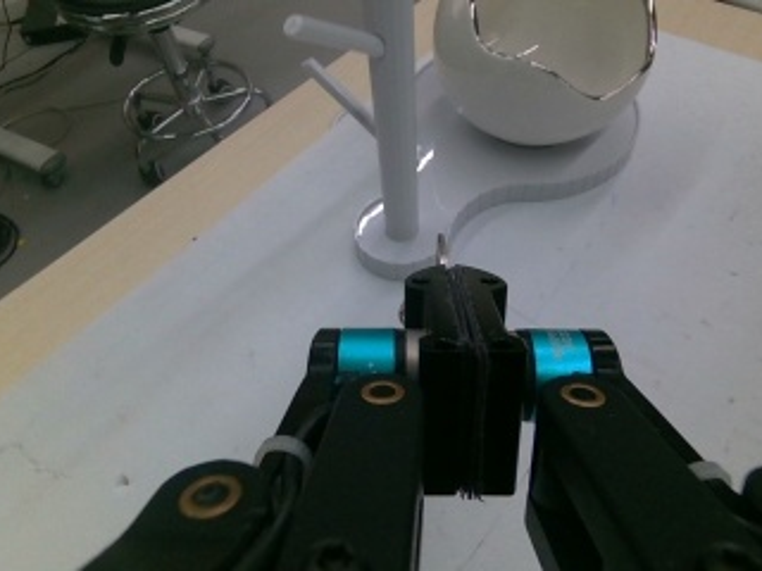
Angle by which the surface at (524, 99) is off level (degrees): 85°
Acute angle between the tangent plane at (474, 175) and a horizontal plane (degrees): 0°
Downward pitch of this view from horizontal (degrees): 55°
